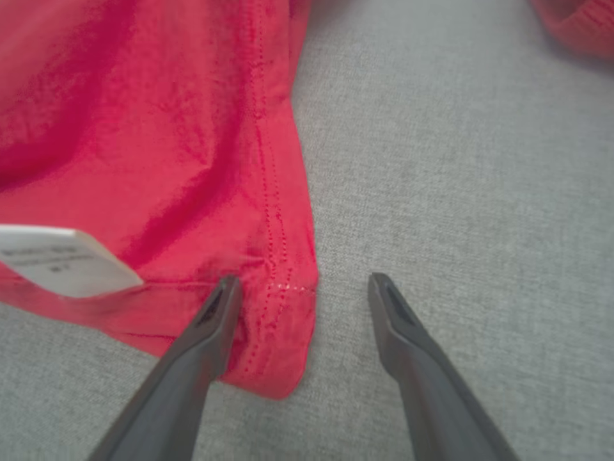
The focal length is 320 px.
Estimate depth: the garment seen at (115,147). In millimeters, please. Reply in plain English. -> The garment seen at (115,147) sits 141 mm from the camera.
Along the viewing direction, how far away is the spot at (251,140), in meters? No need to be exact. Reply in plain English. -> The spot at (251,140) appears at a camera distance of 0.13 m.
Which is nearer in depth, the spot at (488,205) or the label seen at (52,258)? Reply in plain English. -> Between the spot at (488,205) and the label seen at (52,258), the lens is nearest to the label seen at (52,258).
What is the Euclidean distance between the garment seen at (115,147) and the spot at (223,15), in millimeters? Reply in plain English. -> In the real scene, the garment seen at (115,147) and the spot at (223,15) are separated by 72 mm, point to point.
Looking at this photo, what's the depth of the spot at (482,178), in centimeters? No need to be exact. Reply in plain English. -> Seen from the camera, the spot at (482,178) lies at a depth of 12 cm.
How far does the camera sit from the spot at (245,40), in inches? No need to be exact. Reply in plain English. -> The spot at (245,40) has a depth from the camera of 5 in.
